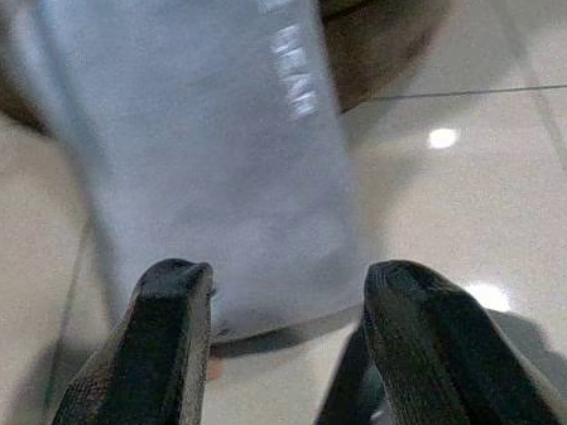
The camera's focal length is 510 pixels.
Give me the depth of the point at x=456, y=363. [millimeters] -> 65 millimeters
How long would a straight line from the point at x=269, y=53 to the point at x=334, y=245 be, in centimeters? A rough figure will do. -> 17 centimeters
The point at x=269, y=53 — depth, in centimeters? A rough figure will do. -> 34 centimeters
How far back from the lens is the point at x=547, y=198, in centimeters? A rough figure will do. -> 60 centimeters
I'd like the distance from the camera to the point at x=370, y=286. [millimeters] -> 99 millimeters
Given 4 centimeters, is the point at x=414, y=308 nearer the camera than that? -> No
